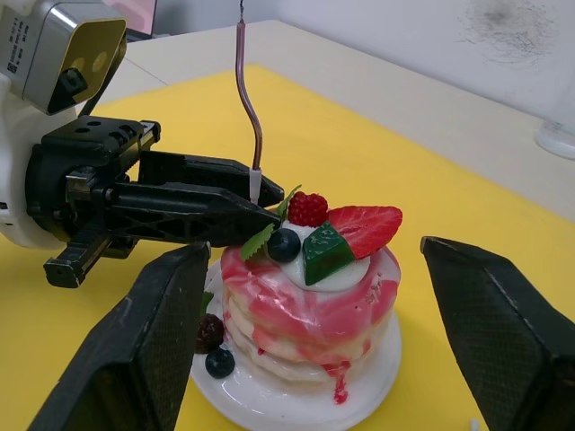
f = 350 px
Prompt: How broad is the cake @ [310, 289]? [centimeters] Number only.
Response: 7.6

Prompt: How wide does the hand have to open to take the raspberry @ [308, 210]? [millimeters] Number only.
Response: 17

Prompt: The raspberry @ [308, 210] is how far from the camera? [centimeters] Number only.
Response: 15.7

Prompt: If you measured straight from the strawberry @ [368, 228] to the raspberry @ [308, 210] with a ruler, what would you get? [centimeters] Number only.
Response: 2.8

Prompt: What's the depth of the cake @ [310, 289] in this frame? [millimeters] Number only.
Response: 143

